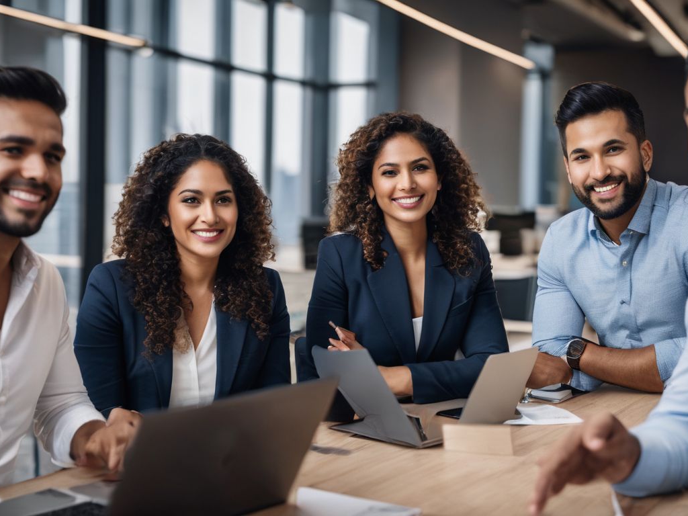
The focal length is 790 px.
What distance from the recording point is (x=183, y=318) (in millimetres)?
2124

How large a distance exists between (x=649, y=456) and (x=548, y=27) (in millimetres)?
9934

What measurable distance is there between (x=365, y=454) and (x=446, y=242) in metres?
1.02

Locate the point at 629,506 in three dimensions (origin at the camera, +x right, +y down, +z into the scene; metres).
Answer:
(0.47, 0.41, 1.28)

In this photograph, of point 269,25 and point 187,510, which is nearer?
point 187,510

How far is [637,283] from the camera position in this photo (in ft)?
7.49

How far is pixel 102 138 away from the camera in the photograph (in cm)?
648

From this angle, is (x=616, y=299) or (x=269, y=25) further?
(x=269, y=25)

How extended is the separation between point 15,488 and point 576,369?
150 centimetres

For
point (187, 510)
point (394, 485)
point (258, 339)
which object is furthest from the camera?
point (258, 339)

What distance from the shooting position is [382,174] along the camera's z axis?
2.45m

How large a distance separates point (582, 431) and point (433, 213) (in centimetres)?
138

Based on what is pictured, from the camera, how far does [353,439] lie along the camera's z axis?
65.6 inches

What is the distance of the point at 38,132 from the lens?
1.51 meters

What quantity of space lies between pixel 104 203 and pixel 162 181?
15.1 feet

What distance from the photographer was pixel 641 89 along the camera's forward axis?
9997mm

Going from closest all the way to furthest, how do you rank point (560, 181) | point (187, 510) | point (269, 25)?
point (187, 510) < point (269, 25) < point (560, 181)

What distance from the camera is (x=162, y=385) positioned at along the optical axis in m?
2.01

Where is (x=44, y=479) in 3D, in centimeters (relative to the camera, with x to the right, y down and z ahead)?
(-52, 38, 137)

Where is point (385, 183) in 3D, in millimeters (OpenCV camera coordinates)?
(129, -230, 2422)

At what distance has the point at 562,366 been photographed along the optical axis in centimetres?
208

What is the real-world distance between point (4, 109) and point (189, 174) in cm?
73
